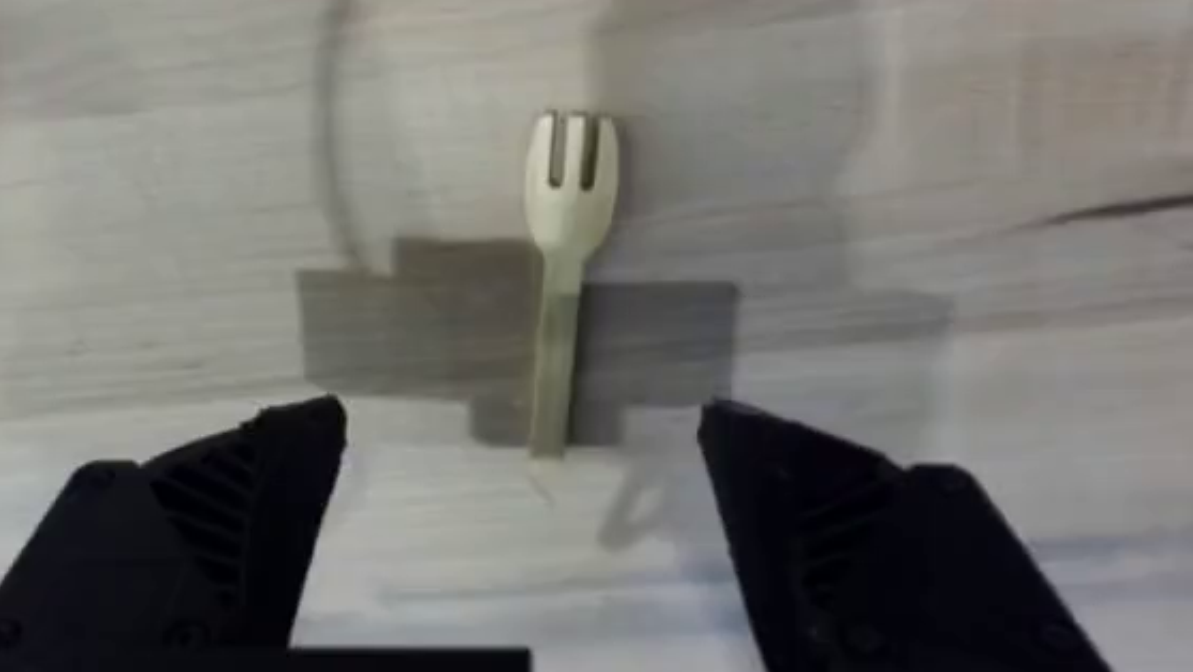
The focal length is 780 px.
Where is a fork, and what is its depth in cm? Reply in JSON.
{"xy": [559, 262], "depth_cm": 22.1}
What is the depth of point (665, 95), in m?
0.20
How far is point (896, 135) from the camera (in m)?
0.20
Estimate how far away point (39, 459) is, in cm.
26.8
